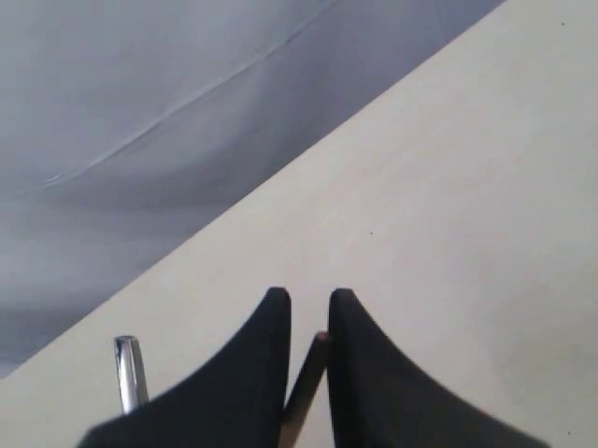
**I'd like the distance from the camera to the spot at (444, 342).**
21.6 centimetres

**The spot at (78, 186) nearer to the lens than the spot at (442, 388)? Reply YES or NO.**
NO

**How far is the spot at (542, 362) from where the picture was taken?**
19.3 centimetres

